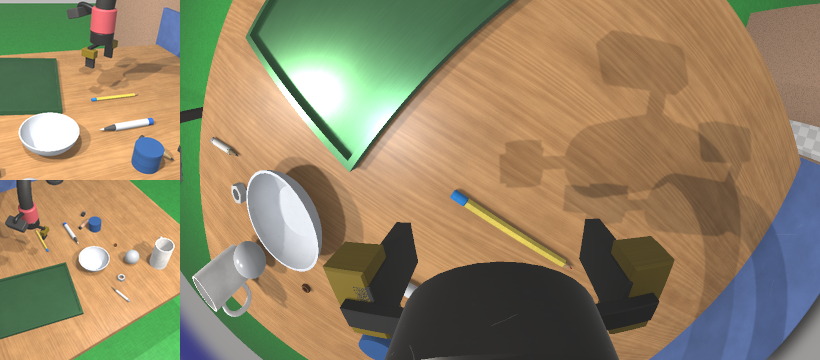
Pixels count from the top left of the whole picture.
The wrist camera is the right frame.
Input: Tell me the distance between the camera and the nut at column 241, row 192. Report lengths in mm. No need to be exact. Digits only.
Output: 206
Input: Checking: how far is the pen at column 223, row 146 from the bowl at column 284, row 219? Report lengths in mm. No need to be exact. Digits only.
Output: 153
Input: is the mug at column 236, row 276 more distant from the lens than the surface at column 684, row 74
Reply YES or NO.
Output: YES
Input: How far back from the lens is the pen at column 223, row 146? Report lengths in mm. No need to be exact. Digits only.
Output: 187
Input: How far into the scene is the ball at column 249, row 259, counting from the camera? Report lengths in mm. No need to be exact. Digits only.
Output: 206
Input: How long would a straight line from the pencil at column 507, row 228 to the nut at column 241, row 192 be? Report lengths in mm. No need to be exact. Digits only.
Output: 357
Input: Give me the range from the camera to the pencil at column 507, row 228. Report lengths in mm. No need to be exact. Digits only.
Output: 220
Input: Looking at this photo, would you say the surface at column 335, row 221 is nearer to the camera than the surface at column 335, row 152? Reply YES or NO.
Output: NO
